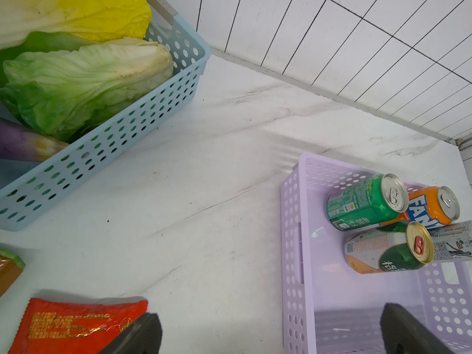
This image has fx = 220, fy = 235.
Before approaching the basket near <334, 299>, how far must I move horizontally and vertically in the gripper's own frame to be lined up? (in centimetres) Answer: Shift 12.0cm to the right and 21.0cm down.
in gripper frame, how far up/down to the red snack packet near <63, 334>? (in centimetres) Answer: Move the gripper 11.1cm down.
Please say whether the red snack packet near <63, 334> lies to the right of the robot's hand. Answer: No
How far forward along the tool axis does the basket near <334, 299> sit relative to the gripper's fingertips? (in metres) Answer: Looks like 0.180m.
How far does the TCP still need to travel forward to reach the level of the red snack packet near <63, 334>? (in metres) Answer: Roughly 0.065m.
